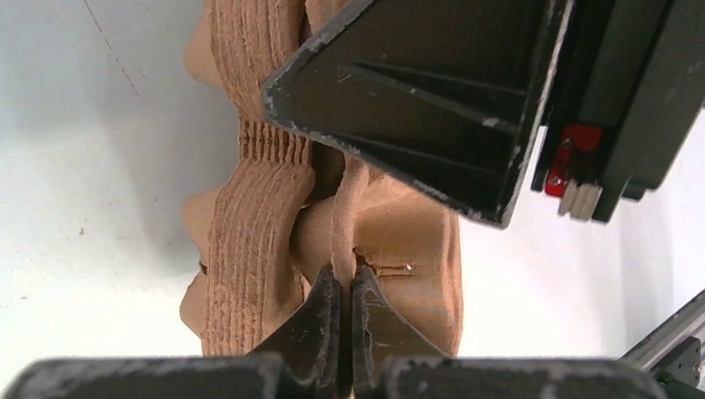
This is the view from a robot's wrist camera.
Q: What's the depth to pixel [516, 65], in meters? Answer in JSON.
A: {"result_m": 0.095}
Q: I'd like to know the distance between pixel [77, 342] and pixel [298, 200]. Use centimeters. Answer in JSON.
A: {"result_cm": 14.3}
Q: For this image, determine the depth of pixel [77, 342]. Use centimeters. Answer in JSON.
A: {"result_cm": 20.4}
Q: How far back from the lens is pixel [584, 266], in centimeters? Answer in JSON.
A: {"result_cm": 40.4}
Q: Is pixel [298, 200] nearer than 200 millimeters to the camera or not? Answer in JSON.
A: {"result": true}
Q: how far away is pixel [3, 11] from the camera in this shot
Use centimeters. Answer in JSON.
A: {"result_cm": 18.0}
